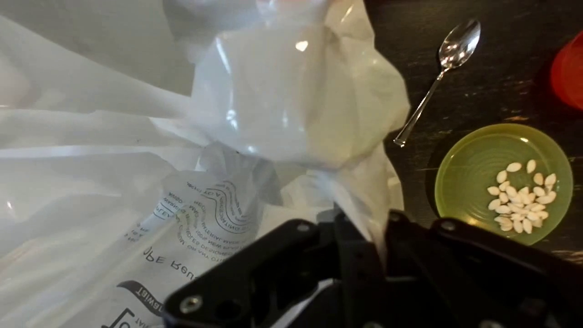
- Depth reading at the point at [339, 195]?
- 0.13 meters
- Next: the point at [535, 166] or the point at [348, 73], which is closer to the camera?
- the point at [348, 73]
- Relative to the point at [367, 89], how far back does the point at [442, 33] sit?
- 0.36 meters
- What is the depth value of the point at [477, 40]?
- 0.47 meters
- Depth estimate for the point at [473, 120], please.
- 0.49 meters
- Find the distance between the point at [473, 120] and the point at [348, 73].
- 0.45 meters
- What's the length of the vector from the point at [339, 195] to the point at [477, 40]?
- 0.45 meters
- How far are the point at [367, 89] and the point at [442, 33] from each other?
- 0.44 meters
